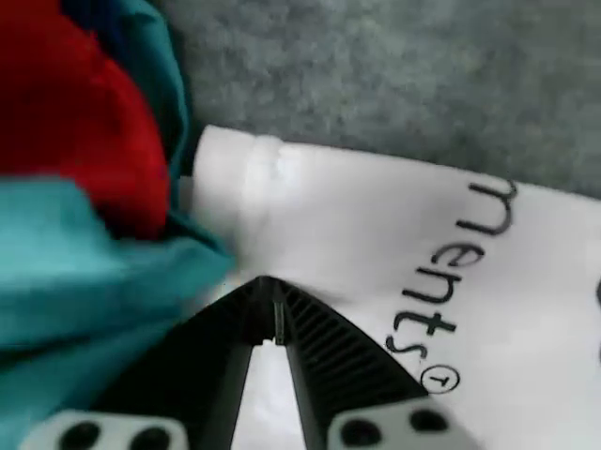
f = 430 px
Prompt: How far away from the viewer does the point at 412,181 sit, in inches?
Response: Looks like 4.5 inches.

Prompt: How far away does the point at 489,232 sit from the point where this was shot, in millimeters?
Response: I'd say 118 millimeters.

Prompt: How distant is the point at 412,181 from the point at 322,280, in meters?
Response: Roughly 0.038 meters in a straight line.

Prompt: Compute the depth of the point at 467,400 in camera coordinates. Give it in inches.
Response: 5.3 inches.

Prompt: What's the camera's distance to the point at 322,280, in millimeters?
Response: It's about 123 millimeters away.

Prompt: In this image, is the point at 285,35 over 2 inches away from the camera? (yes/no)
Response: yes

